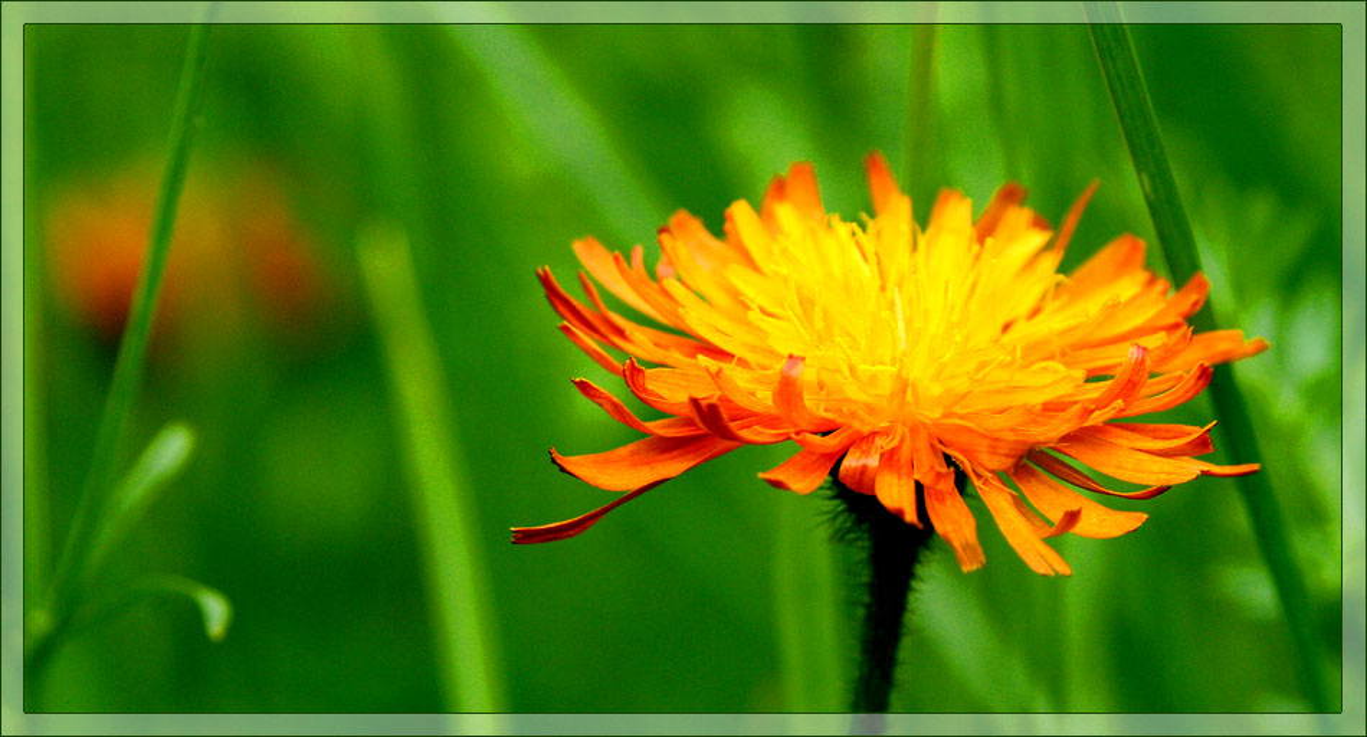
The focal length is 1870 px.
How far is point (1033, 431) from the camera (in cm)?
10.0
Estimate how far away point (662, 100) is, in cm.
18.3
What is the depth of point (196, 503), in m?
0.165
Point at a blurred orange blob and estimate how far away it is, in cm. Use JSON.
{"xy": [202, 259], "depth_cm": 17.3}
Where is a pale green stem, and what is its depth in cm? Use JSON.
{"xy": [128, 354], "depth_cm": 10.8}
